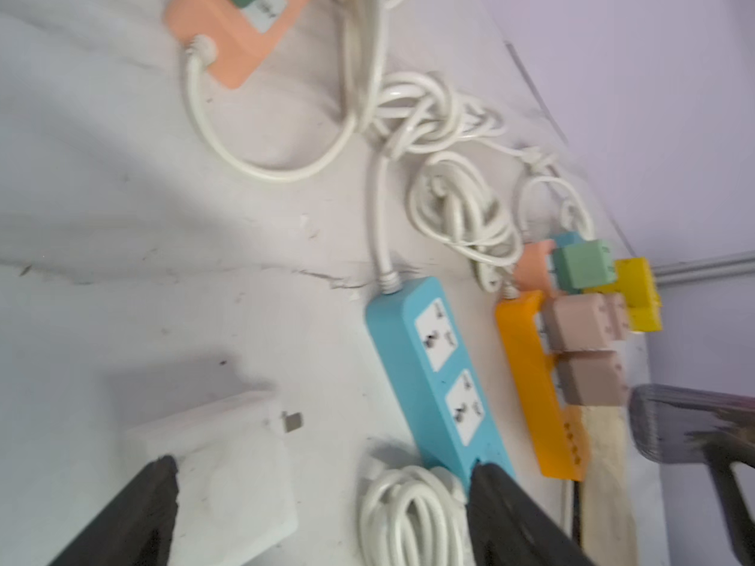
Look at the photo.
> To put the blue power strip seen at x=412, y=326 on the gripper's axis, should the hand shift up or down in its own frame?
Down
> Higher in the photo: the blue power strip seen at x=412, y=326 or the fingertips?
The blue power strip seen at x=412, y=326
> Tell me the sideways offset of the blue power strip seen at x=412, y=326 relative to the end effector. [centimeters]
Right by 5.0 cm
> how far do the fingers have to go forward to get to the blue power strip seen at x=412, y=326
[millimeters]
135 mm
